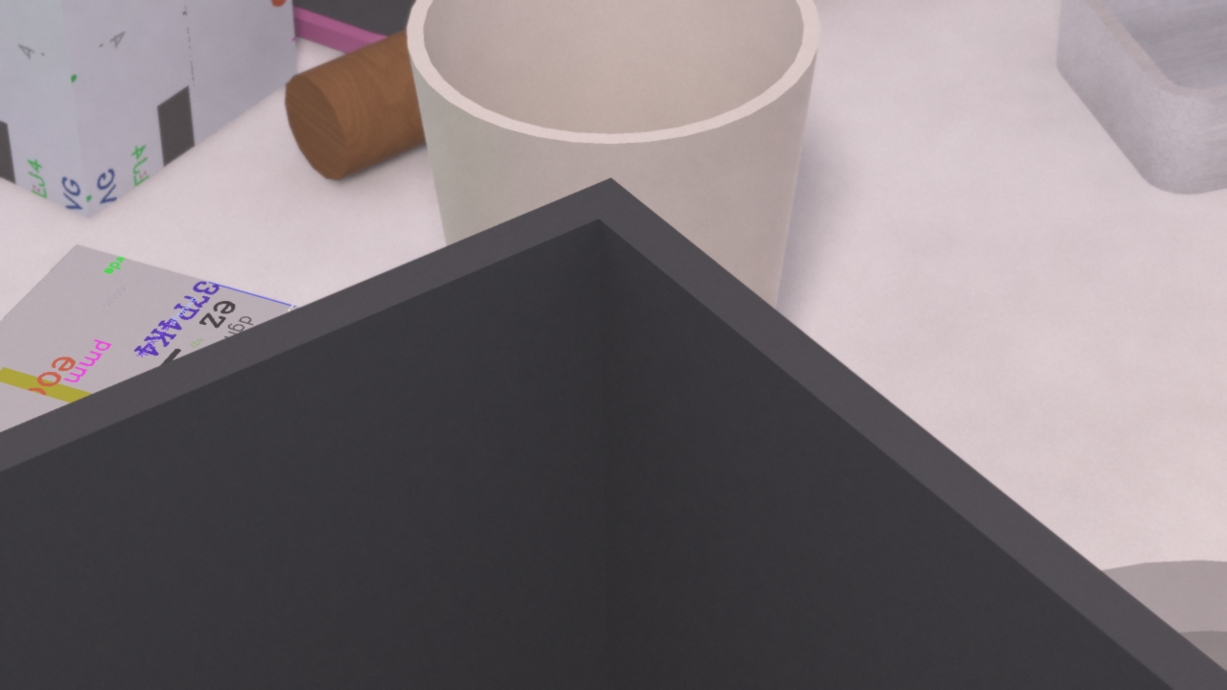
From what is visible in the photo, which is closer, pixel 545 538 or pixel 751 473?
pixel 751 473

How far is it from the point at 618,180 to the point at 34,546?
0.645 feet

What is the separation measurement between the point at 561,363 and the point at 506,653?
0.050 metres

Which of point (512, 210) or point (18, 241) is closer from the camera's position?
point (512, 210)

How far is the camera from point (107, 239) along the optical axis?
0.759m

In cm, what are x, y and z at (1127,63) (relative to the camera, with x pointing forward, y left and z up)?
(76.8, -11.3, 6.2)

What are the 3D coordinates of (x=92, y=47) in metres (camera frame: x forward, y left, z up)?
(0.744, 0.111, 0.063)

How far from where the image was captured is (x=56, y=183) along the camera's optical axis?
0.765m

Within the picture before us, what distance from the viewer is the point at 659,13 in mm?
674

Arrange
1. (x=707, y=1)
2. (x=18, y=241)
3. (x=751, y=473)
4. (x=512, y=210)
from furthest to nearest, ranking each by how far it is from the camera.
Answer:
(x=18, y=241), (x=707, y=1), (x=512, y=210), (x=751, y=473)

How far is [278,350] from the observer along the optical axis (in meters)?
0.450

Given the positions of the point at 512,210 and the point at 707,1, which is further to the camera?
the point at 707,1

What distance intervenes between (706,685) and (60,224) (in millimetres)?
308

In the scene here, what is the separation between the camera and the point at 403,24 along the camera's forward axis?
0.811 m

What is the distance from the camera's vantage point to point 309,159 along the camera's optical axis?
2.551ft

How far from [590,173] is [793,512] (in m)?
0.168

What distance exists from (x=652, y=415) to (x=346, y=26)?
1.143 feet

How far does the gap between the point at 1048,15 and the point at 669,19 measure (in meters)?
0.178

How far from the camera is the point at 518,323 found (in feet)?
1.551

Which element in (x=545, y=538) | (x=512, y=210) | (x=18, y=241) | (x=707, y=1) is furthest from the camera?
(x=18, y=241)

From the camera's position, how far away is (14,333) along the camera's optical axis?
58.2cm

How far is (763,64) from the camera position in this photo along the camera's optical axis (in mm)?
663

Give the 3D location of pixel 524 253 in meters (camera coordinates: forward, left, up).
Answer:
(0.467, 0.012, 0.012)
